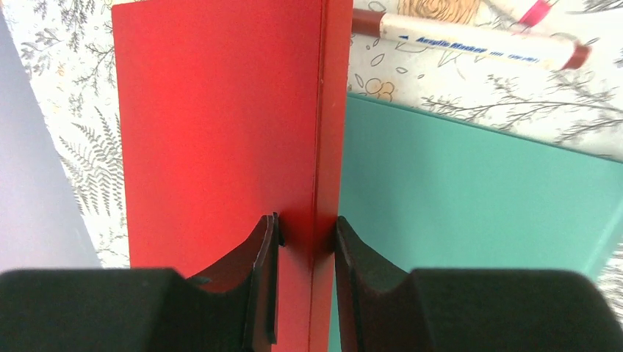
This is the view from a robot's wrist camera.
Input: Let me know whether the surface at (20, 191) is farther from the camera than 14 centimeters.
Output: yep
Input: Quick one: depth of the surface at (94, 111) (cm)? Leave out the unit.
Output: 28.9
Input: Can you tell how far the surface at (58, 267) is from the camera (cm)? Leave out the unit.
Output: 35.1
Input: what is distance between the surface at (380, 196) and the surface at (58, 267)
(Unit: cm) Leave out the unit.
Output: 37.6
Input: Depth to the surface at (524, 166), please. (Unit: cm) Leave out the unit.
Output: 15.1
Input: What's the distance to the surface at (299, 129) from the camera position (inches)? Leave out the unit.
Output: 4.7
